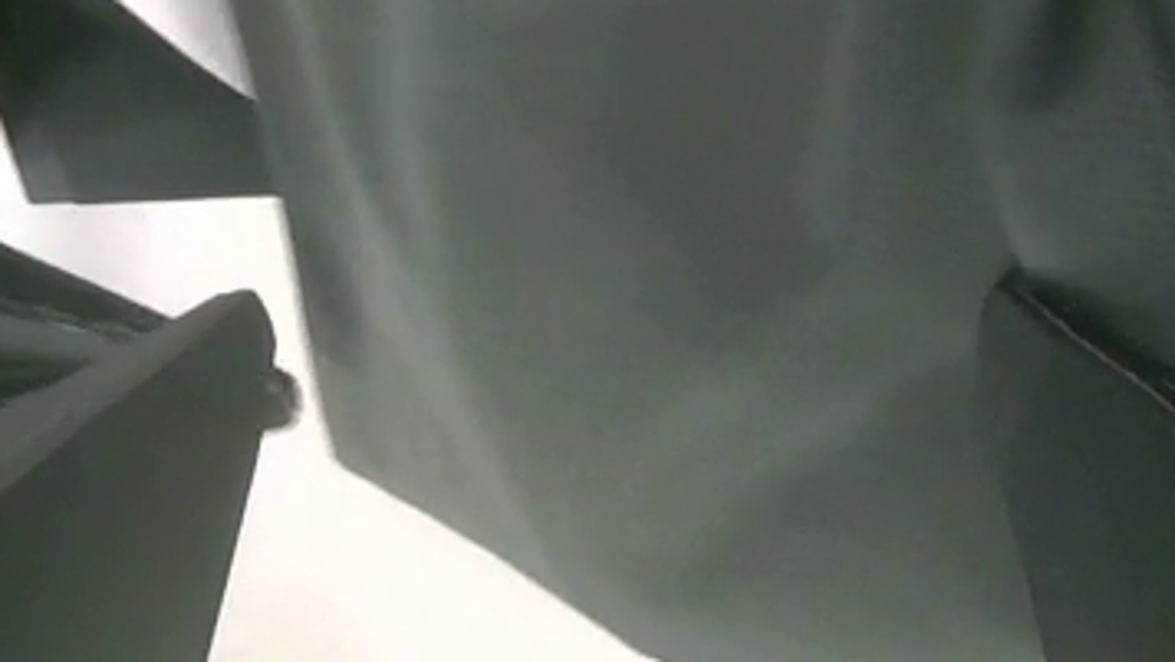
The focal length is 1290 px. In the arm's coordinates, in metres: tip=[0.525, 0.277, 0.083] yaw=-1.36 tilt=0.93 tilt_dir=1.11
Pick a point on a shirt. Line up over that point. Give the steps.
Shirt: at (692, 31)
Where the gripper would land: (852, 226)
Error right in the image ≈ -0.031 m
Error up in the image ≈ 0.023 m
Image right, in the arm's axes = (cos(yaw), sin(yaw)) = (cos(-1.36), sin(-1.36)) = (0.209, -0.978)
Image up, in the arm's axes = (-sin(yaw), cos(yaw)) = (0.978, 0.209)
Move = error right × image right + error up × image up = -0.031 × (0.209, -0.978) + 0.023 × (0.978, 0.209) = (0.016, 0.035) m
Target = tip + move = (0.525, 0.277) + (0.016, 0.035) = (0.541, 0.312) m
Distance to move = √(0.016² + 0.035²) = 0.038 m
Lined up already (within 0.02 m)? 0.038 ≥ 0.02, so no
